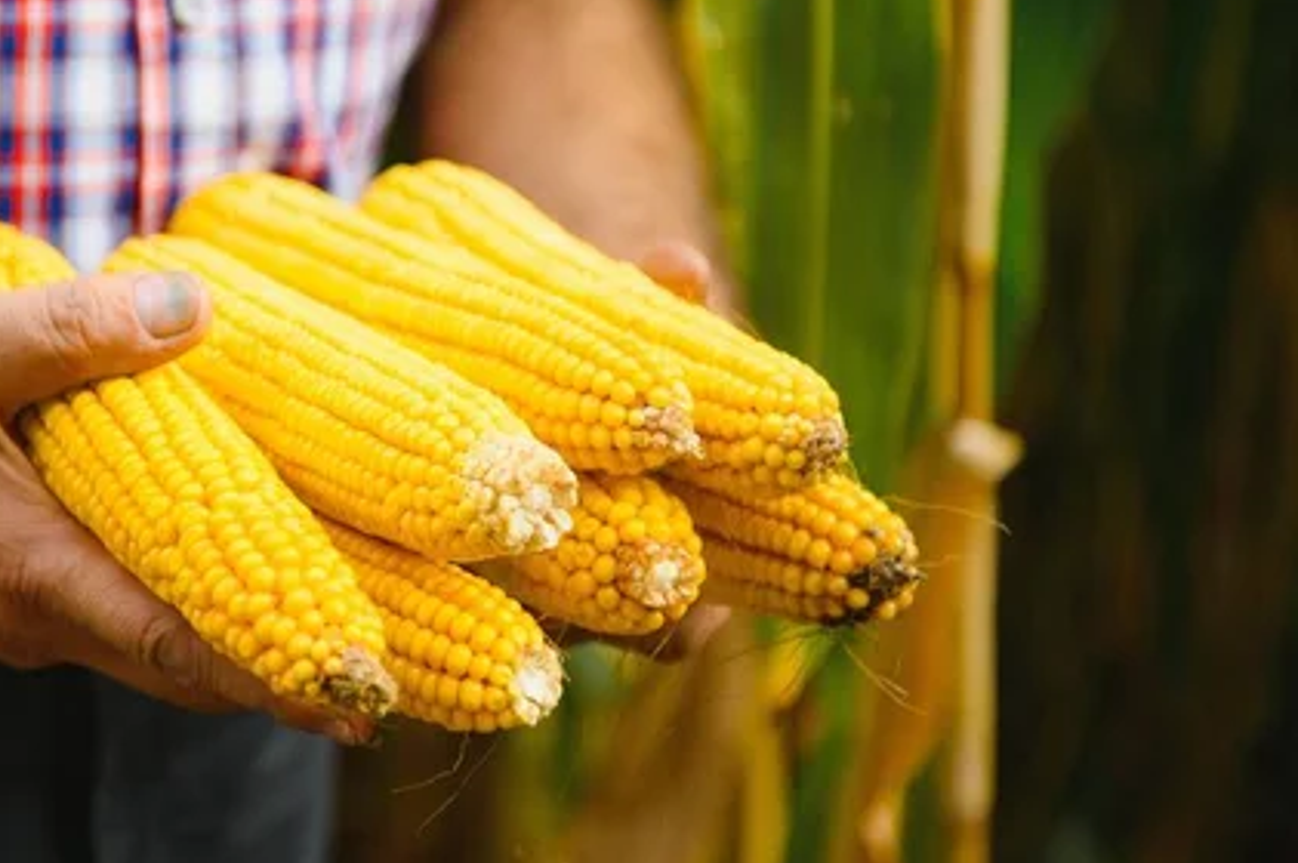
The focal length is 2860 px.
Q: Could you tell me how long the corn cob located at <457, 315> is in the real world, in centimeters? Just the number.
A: 17.0
